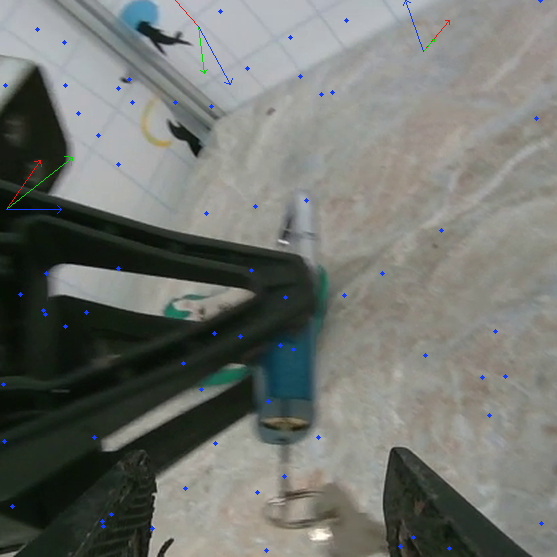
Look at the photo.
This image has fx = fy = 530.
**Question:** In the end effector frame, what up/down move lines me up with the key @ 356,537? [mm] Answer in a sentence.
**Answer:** From the hand camera's perspective, the key @ 356,537 is offset from the gripper centerline by 159 mm down.

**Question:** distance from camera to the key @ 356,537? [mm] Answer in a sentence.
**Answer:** The distance from the camera to the key @ 356,537 comes out to 267 mm.

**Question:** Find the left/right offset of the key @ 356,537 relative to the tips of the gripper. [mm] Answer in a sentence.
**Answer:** Taken left-right from the claw, the key @ 356,537 is located 48 mm right.

